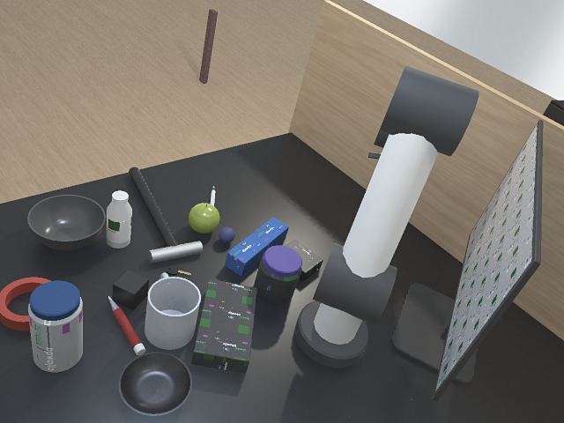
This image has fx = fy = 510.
### How far back from the lens is the cube at pixel column 130, row 290, in centimetres? Answer in JSON.
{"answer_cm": 92.0}

### So which is further, the jar at pixel column 55, row 325 or the surface at column 418, row 345? Answer in JSON.
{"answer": "surface at column 418, row 345"}

### Out of the surface at column 523, row 278 and the bowl at pixel column 66, row 221, which one is the farther away? Answer in JSON.
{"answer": "bowl at pixel column 66, row 221"}

### How far back from the lens is the surface at column 65, row 273, in centimetres? Answer in JSON.
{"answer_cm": 97.4}

### Tell me the distance from the camera to the surface at column 189, row 275. I need it in centimetres. Answer in JSON.
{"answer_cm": 104.2}

